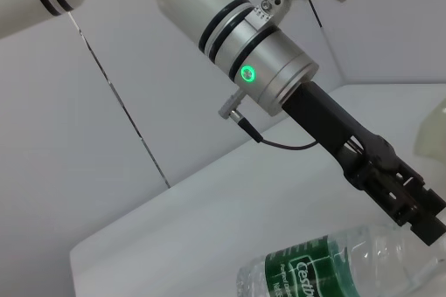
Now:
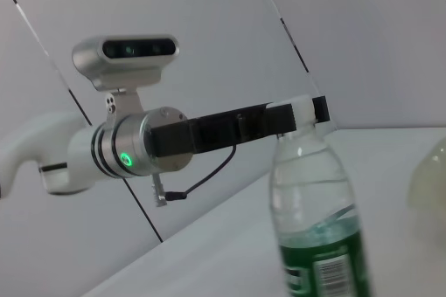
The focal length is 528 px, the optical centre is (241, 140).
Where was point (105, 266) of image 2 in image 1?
[114, 208]
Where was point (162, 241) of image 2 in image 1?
[170, 187]
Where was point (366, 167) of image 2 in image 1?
[374, 120]
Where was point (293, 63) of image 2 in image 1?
[305, 15]
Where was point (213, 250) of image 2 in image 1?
[220, 195]
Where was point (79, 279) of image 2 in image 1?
[88, 219]
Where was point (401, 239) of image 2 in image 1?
hidden
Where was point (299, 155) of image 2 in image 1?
moved
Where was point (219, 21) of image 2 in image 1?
out of view
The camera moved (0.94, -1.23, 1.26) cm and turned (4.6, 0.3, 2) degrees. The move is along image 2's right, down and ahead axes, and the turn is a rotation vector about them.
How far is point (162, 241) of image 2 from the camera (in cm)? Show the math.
Same point in image 1: (170, 187)
Lens distortion: small
With the camera's turn undone = (170, 187) rotated by (-4.6, -0.3, -2) degrees = (169, 233)
Disparity in y = 233 - 241 = -8 px, too small to triangulate
Estimated depth ≈ 95.1 cm
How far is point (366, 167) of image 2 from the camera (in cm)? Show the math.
Same point in image 1: (374, 120)
Lens distortion: small
With the camera's turn undone = (374, 120) rotated by (-4.6, -0.3, -2) degrees = (371, 158)
Disparity in y = 158 - 167 = -9 px, too small to triangulate
Estimated depth ≈ 78.0 cm
